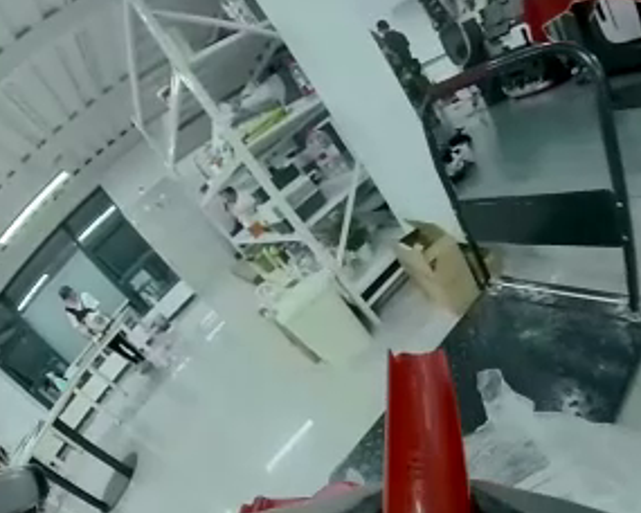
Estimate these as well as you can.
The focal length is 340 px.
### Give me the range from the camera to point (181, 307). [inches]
Somewhere near 245.2 inches.

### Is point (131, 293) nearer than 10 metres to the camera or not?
yes

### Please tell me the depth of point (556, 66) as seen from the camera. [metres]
The camera is 2.460 metres from point (556, 66).

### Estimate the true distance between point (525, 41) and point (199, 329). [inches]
Roughly 187.5 inches in a straight line.

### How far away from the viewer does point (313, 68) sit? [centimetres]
It's about 144.4 centimetres away.

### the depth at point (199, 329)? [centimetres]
Depth: 448.6 centimetres.

